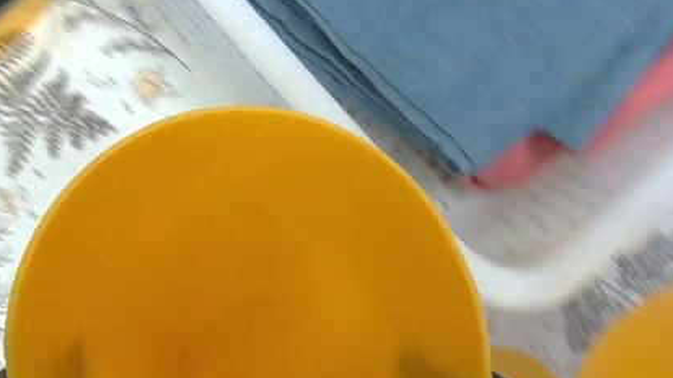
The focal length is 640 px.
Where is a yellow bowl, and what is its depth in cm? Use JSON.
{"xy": [248, 341], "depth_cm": 13.2}
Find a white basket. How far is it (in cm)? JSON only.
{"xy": [533, 241], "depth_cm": 24.2}
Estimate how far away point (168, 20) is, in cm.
33.0
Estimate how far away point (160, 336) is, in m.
0.13
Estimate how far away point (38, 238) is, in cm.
10.5
